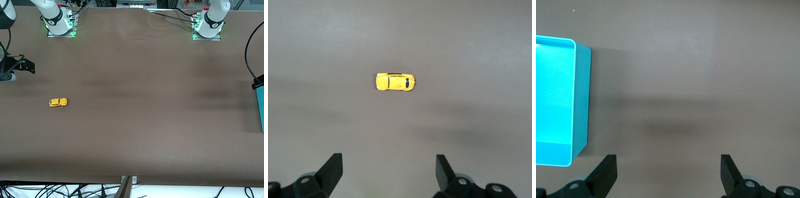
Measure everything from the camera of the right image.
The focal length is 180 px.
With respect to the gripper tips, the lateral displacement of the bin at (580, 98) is 25.2 cm left.
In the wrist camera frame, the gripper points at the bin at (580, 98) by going up.
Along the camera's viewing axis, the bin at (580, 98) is 46.1 cm out.
